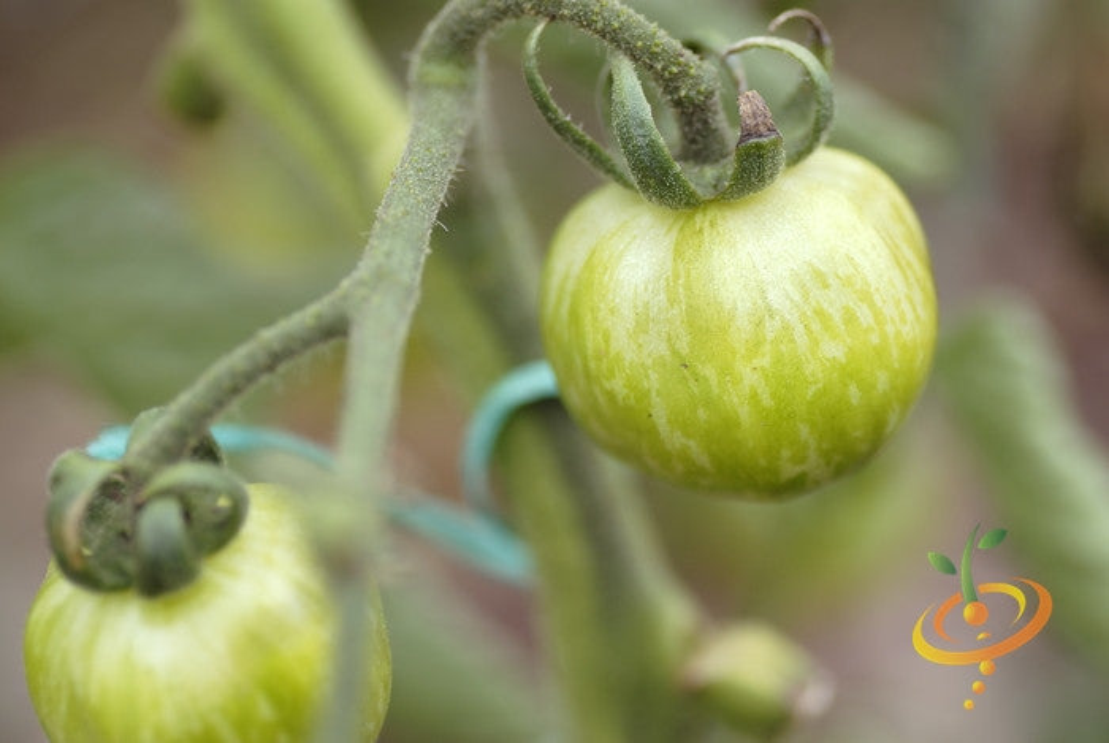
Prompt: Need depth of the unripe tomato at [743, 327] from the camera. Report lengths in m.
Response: 0.224 m.

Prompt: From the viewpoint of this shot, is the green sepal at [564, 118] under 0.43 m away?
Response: Yep.

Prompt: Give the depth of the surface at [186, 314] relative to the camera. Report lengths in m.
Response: 0.396 m.

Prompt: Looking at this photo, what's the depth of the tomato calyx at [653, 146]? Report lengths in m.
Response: 0.224 m.

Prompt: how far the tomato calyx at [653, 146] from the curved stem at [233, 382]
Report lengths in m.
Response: 0.050 m.

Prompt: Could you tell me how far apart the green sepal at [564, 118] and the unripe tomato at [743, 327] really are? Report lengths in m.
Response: 0.028 m.

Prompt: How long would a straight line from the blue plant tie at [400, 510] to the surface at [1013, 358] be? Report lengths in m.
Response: 0.112 m.

